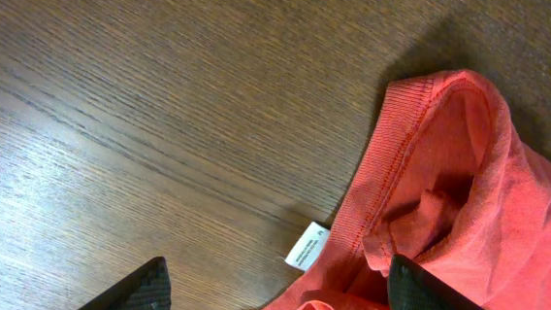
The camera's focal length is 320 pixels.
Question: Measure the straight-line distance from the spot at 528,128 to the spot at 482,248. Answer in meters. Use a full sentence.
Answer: A straight line from the spot at 528,128 to the spot at 482,248 would be 0.068 meters long.

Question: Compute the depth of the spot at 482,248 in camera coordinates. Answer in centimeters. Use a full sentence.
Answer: The spot at 482,248 appears at a camera distance of 12.9 centimeters.

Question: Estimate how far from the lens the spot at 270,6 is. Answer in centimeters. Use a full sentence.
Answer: The z-distance from the camera to the spot at 270,6 is 14.0 centimeters.

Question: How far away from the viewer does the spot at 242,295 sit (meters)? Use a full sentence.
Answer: The z-distance from the camera to the spot at 242,295 is 0.203 meters.

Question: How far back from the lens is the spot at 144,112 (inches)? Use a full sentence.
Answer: The estimated depth of the spot at 144,112 from the camera is 6.3 inches.

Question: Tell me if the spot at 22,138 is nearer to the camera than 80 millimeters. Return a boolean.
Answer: false

